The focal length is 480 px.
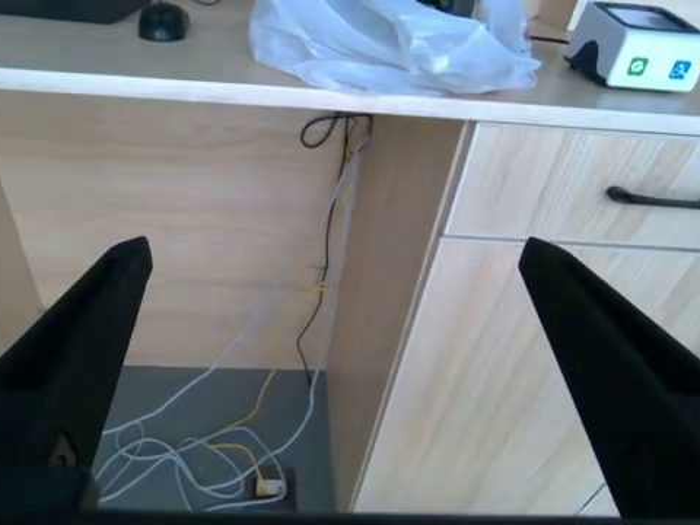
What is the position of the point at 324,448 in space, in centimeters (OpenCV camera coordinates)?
(-6.9, 45.4, 113.7)

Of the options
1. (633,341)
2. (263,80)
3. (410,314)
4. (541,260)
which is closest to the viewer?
(633,341)

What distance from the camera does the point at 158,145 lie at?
0.882m

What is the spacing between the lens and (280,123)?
0.891 metres

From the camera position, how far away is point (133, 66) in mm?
416

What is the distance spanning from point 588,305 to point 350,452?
0.877m

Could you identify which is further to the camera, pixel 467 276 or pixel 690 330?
pixel 690 330

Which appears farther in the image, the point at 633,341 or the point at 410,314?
the point at 410,314

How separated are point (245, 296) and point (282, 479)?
16.93 inches

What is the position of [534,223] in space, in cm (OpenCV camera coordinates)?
(19.0, -4.0, 51.9)

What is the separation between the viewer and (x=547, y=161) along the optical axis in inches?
18.96

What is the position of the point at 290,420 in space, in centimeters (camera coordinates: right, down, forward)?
(-15.6, 40.1, 117.1)

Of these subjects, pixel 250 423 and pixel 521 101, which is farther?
pixel 250 423

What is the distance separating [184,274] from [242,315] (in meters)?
0.181

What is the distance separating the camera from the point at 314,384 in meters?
1.238

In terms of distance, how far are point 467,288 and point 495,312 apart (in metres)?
0.058

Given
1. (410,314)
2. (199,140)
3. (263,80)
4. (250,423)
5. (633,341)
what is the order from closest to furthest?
(633,341)
(263,80)
(410,314)
(199,140)
(250,423)

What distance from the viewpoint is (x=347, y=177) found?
0.954 meters

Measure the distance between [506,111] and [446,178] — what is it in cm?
9.4

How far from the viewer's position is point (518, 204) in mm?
506

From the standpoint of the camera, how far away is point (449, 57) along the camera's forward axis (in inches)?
14.53

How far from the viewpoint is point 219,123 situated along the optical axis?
2.871ft

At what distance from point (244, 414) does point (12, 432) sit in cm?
117.4
